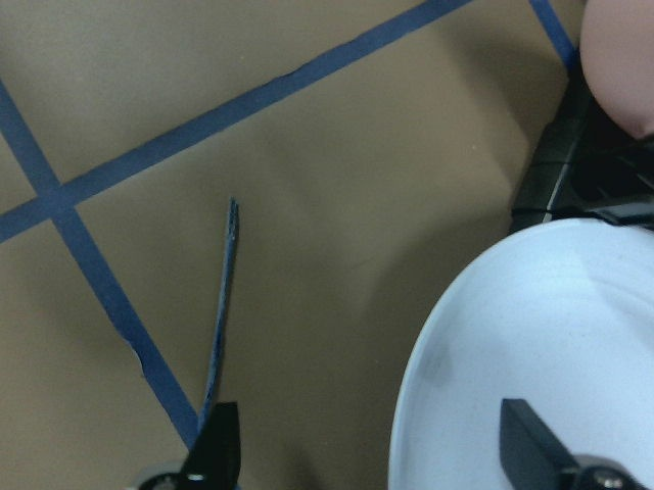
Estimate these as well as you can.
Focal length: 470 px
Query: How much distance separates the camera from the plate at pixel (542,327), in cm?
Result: about 19.7 centimeters
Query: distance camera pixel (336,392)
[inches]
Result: about 7.9 inches
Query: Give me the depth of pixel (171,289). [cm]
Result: about 19.2 centimeters
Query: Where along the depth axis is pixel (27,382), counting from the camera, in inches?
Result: about 7.1 inches
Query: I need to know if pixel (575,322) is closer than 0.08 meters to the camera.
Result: no
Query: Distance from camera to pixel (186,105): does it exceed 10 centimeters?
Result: yes
